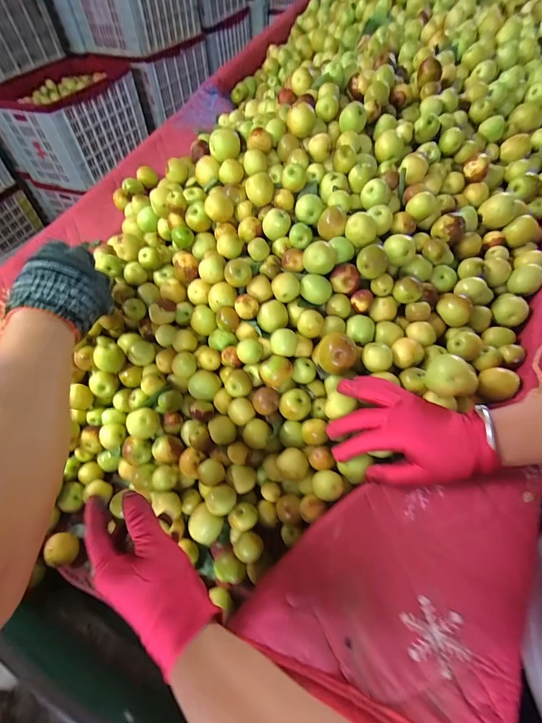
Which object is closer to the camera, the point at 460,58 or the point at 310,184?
the point at 310,184

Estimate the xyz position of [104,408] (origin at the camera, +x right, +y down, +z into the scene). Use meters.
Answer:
(-0.242, 0.072, 0.470)

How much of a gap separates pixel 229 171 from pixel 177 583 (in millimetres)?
513

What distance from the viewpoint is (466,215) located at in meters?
0.505

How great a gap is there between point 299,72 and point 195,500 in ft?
2.189

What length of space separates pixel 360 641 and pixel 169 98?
84.92 inches

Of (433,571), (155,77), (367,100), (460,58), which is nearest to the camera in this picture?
(433,571)

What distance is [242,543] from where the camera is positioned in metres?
0.360

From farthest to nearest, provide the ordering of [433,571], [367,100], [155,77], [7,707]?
[155,77] > [367,100] > [7,707] > [433,571]

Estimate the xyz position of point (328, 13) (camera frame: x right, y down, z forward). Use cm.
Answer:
(16.6, -100.5, 107.4)

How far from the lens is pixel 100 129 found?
1372 mm

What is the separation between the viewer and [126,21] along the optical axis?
4.858 ft

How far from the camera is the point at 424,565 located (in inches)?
11.46

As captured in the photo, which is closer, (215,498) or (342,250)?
(215,498)

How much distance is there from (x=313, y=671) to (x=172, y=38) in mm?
2221

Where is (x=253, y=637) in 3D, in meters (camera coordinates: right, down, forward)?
(-0.016, 0.255, 0.279)

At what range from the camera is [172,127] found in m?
0.792

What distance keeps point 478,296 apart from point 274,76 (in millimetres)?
895

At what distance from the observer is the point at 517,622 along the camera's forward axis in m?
0.258

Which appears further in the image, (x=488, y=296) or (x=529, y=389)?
(x=488, y=296)

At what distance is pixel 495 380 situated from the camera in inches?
15.17

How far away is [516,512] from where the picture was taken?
30.6 cm

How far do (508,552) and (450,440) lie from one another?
4.33 inches
